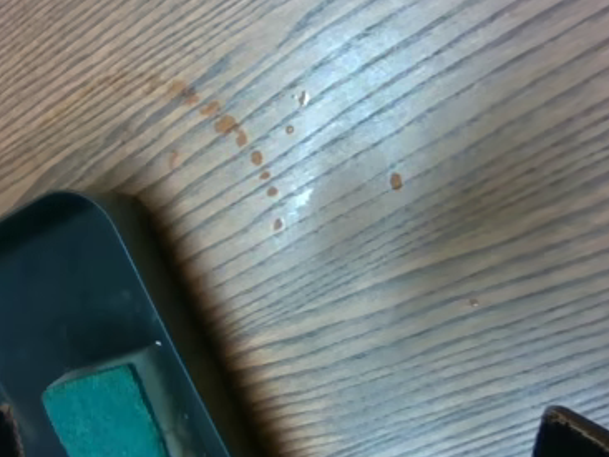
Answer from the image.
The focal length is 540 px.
### how far is it the surface at [407, 313] to the surface at [583, 291]
[1] 0.8 inches
[2] 2.8 inches
[3] 1.5 inches
[4] 5.2 inches
[2] 2.8 inches

### Estimate the camera's range to the surface at [264, 353].
[1] 18.7 inches
[2] 3.2 inches
[3] 10.4 inches
[4] 5.8 inches
[3] 10.4 inches

### Based on this photo, what's the distance between the surface at [264, 353] and the surface at [596, 44]?
[1] 7.6 inches
[2] 3.5 inches
[1] 7.6 inches

### Depth of the surface at [263, 324] from the viewer?
[1] 10.3 inches
[2] 21.9 inches
[1] 10.3 inches

### How much distance separates the camera from the surface at [583, 291]?
[1] 9.0 inches
[2] 15.5 inches
[1] 9.0 inches

